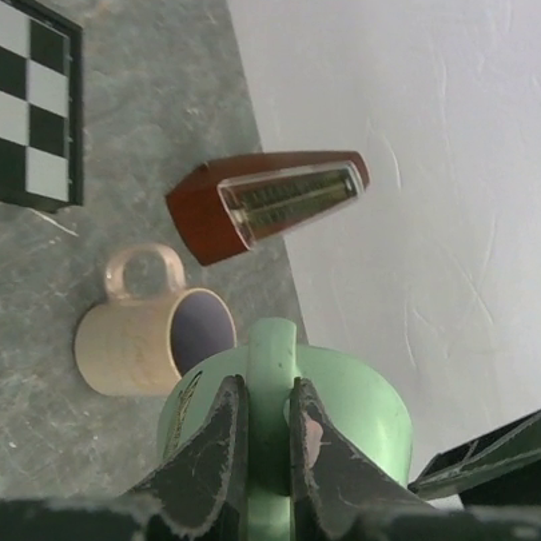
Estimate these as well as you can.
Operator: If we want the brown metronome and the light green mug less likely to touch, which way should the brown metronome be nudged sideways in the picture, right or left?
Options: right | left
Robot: left
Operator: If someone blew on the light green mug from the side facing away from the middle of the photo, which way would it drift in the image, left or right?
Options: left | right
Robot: left
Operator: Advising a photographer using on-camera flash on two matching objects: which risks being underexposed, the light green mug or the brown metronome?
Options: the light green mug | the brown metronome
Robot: the brown metronome
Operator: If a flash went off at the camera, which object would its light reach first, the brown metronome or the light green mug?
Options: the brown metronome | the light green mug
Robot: the light green mug
